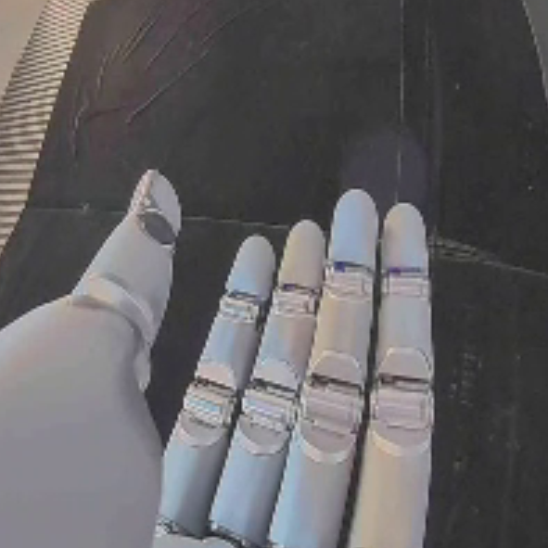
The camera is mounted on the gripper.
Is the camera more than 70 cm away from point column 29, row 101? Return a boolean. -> True
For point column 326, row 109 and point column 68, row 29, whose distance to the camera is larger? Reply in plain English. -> When point column 326, row 109 and point column 68, row 29 are compared by camera distance, the farther is point column 68, row 29.
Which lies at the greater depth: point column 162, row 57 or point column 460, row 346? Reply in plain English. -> Checking point column 162, row 57 against point column 460, row 346, the farther from the camera turns out to be point column 162, row 57.
